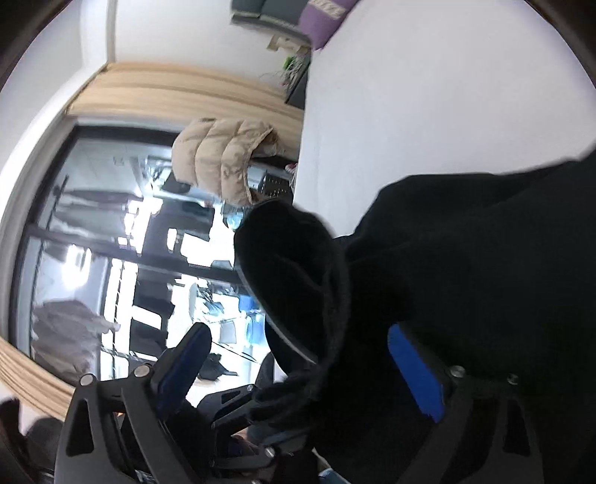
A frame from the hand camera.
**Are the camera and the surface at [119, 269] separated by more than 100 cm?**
yes

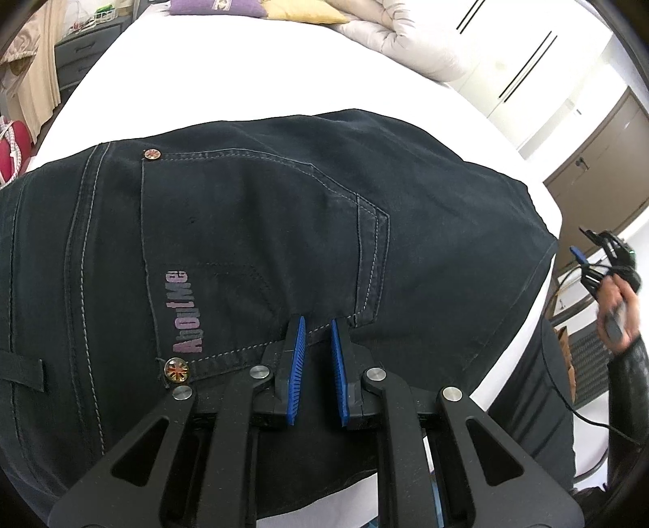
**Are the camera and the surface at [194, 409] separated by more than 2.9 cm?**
yes

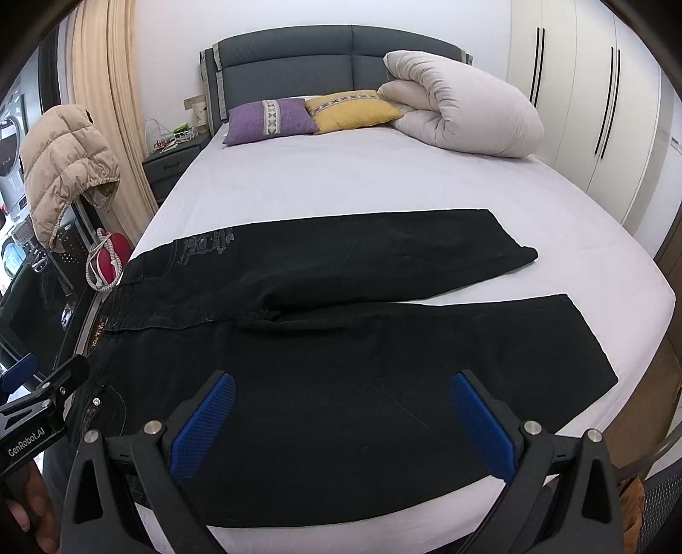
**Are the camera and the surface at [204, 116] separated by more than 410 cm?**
no

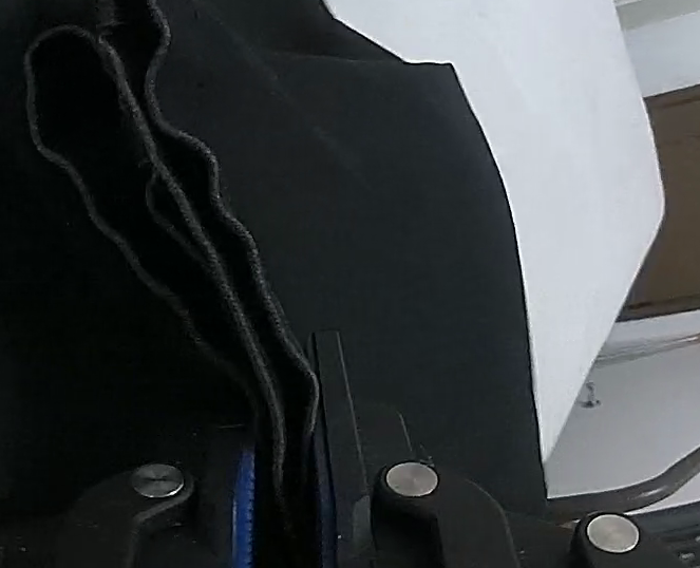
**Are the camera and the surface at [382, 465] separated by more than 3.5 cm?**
yes

